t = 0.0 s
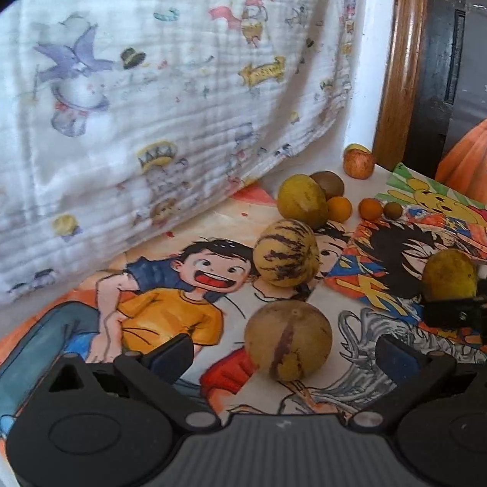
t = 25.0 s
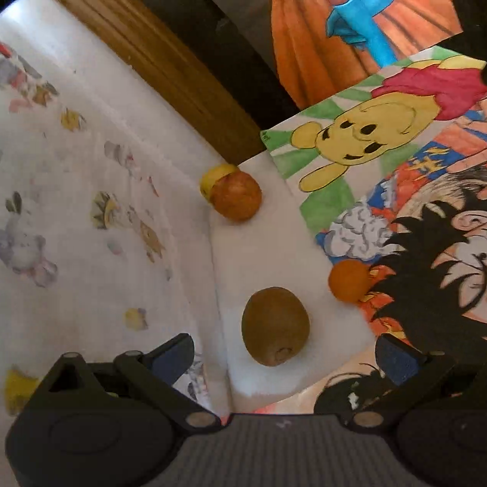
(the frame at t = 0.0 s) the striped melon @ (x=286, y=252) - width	5.0 cm
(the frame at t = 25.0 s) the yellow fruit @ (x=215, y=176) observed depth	37.6 cm
